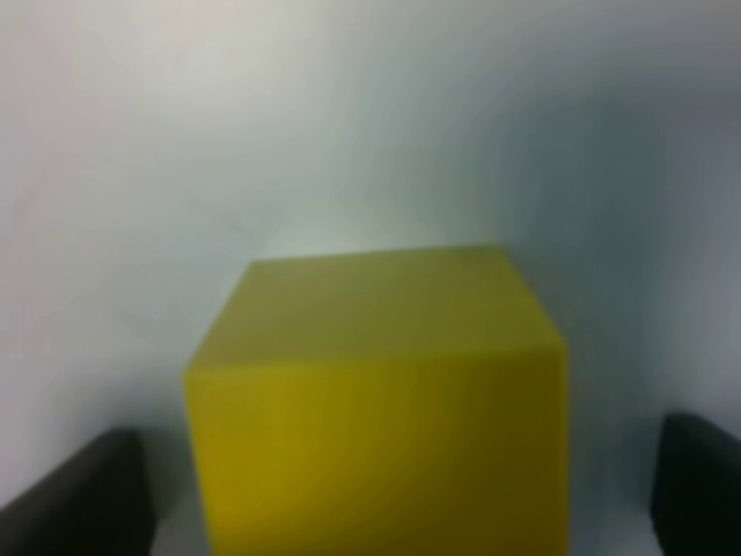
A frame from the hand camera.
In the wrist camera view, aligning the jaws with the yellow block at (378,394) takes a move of 3 mm left and 31 mm up.
